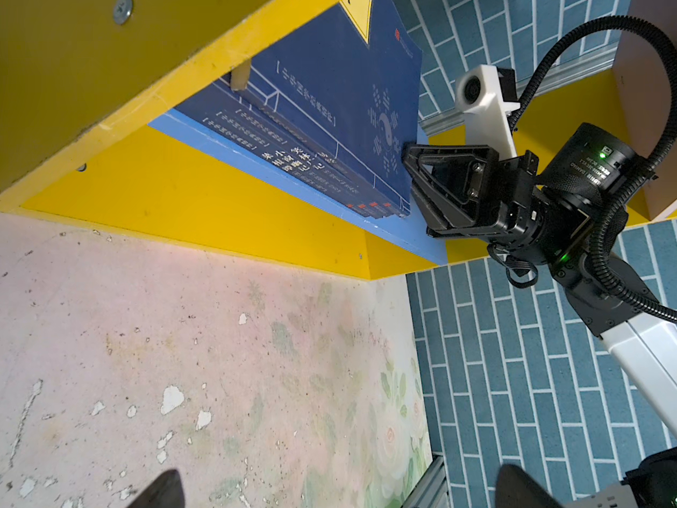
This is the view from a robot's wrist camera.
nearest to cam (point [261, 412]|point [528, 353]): point [261, 412]
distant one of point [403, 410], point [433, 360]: point [433, 360]
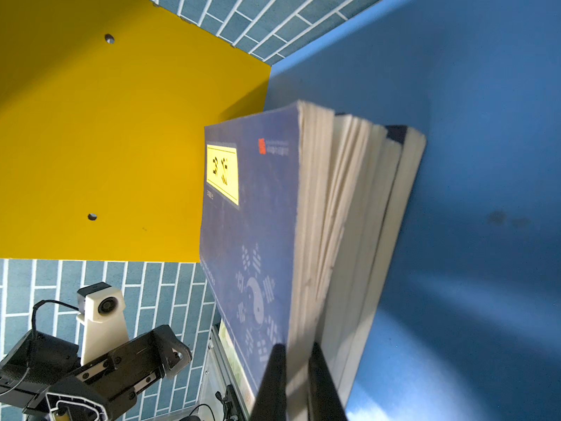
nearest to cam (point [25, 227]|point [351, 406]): point [351, 406]
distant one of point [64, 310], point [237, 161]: point [64, 310]
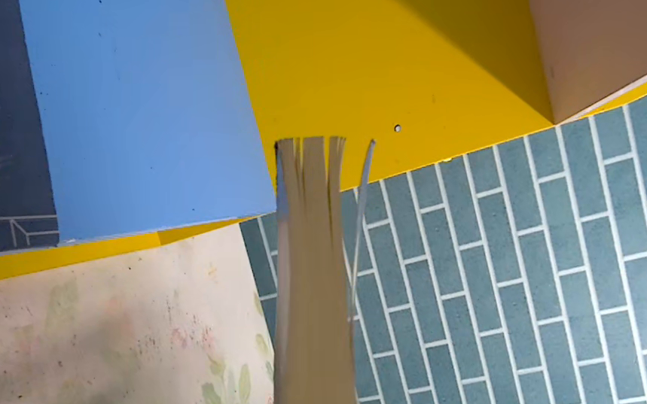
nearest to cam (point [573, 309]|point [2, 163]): point [2, 163]
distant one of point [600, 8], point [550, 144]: point [550, 144]
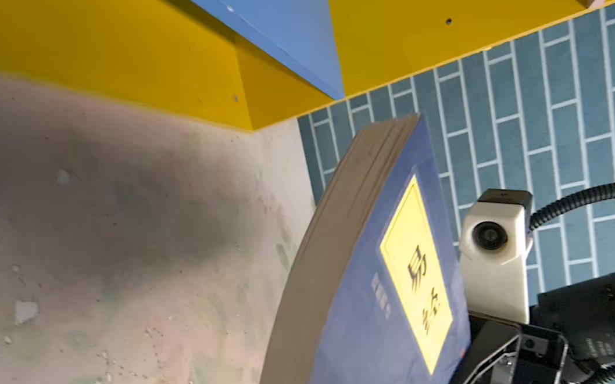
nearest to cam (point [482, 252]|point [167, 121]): point [482, 252]
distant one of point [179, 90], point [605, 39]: point [605, 39]
